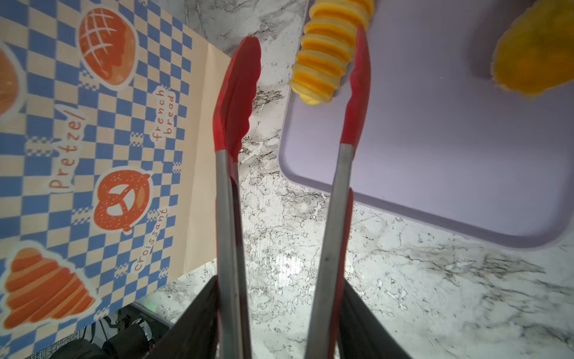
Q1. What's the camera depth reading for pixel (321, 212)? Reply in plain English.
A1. Looks like 26.1 cm.

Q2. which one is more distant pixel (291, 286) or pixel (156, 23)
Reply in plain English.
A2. The farther one is pixel (291, 286).

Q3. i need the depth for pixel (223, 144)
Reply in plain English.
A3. Depth: 9.9 cm.

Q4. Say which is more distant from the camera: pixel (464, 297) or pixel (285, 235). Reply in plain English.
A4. It's pixel (285, 235).

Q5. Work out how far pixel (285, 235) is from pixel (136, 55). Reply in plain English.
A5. 24.8 cm or so.

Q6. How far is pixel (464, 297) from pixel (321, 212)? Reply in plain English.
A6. I'd say 15.8 cm.

